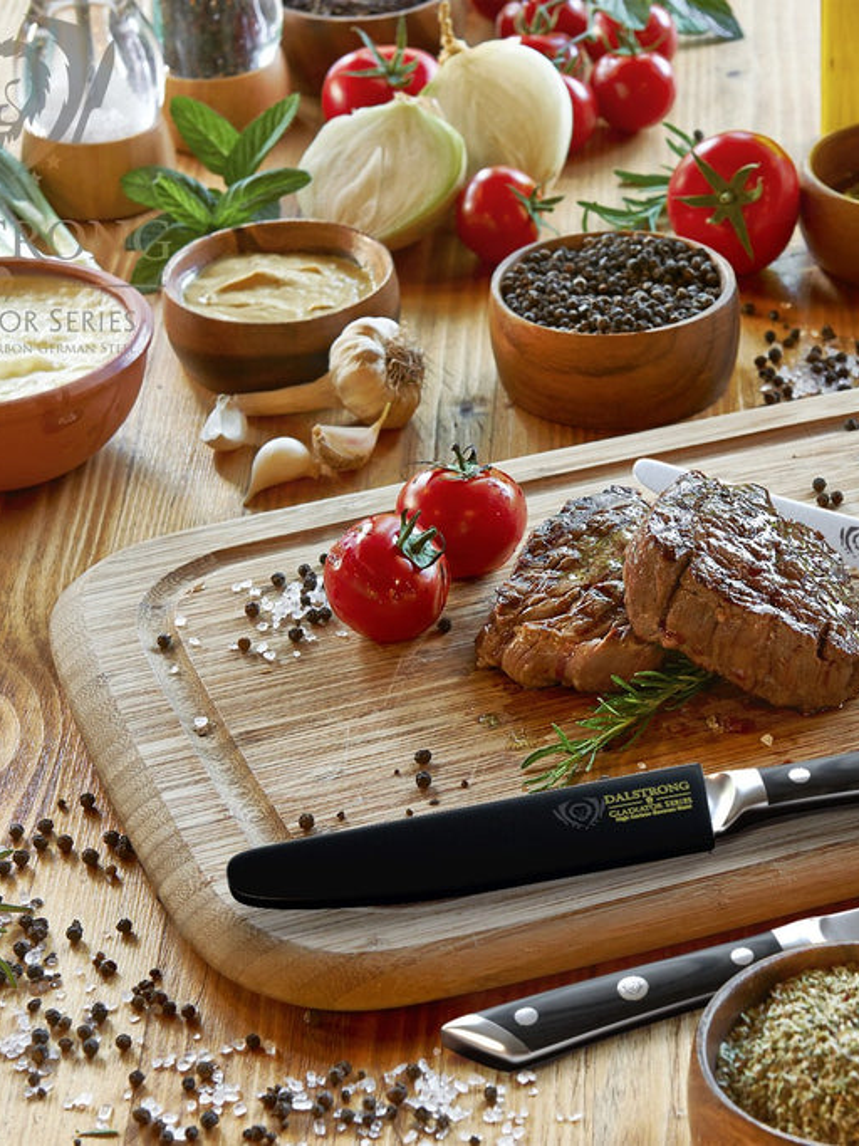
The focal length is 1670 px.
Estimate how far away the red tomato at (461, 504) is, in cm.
197.0
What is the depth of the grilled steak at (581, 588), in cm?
181.2
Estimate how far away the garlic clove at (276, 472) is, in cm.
222.5
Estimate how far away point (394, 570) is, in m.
1.85
